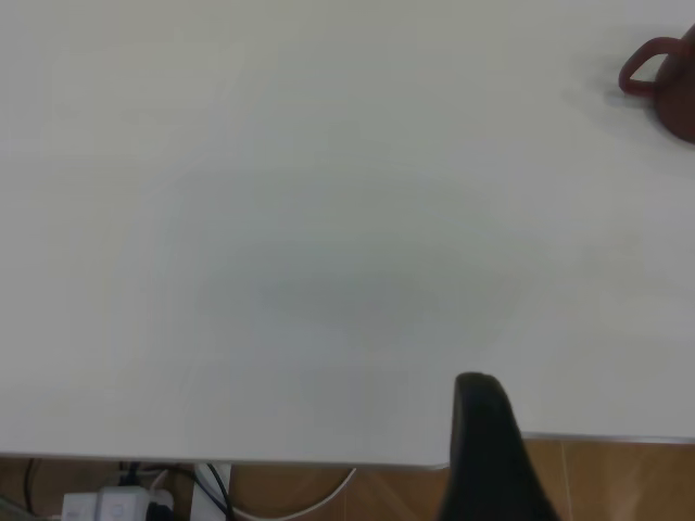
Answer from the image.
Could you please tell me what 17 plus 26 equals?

17 plus 26 equals 43.

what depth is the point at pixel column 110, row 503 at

About 155.3 cm from the camera.

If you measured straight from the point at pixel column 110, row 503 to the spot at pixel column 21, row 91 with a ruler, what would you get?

It comes to 123.4 cm.

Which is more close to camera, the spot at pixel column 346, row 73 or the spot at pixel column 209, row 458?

The spot at pixel column 209, row 458 is nearer the lens.

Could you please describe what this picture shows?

The picture looks down on a mostly bare white tabletop with part of a reddish-brown mug at the upper right, a dark blurry object at the bottom, and cables and a white plug or adapter over a brown tiled floor beyond the table's edge.

